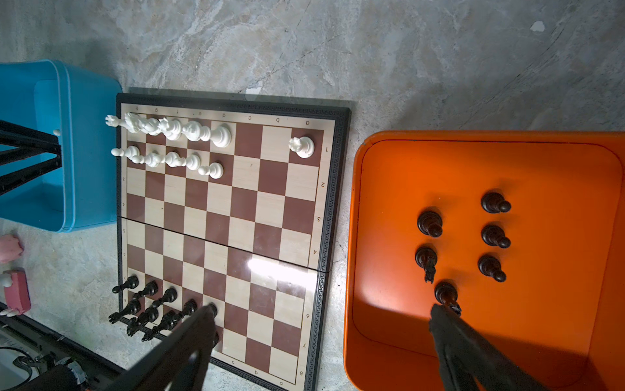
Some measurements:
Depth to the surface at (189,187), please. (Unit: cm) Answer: About 24.9 cm from the camera.
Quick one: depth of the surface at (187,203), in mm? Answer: Approximately 252 mm.
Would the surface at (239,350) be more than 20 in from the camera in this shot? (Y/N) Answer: N
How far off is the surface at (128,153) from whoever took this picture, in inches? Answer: It's roughly 10.2 in from the lens.
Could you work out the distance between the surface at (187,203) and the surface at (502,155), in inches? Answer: That's roughly 12.1 in.
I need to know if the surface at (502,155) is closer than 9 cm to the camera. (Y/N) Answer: N
